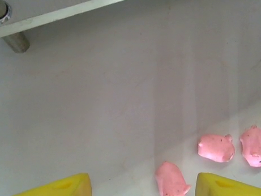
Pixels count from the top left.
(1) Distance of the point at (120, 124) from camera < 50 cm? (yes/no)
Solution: yes
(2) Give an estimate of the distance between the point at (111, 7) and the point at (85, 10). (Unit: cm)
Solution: 7.8 cm
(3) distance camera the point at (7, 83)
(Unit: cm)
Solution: 27.8 cm
